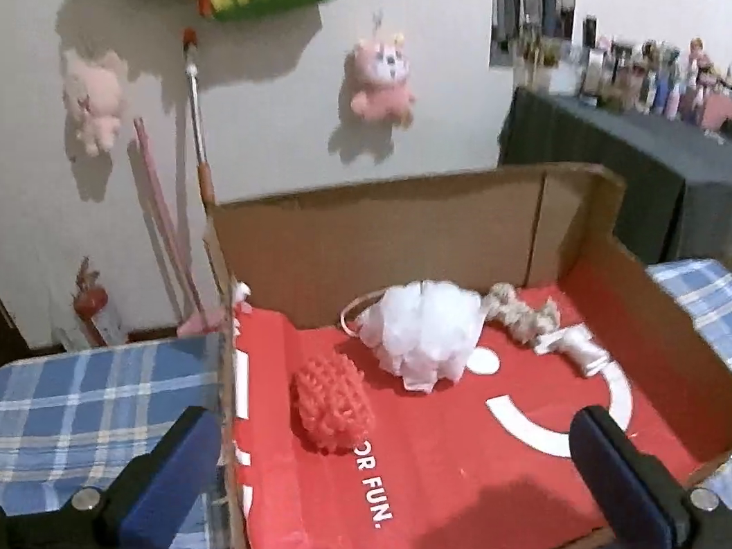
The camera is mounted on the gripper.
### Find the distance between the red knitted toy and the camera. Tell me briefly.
Somewhere near 0.273 m.

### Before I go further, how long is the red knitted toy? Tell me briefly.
Best guess, 0.069 m.

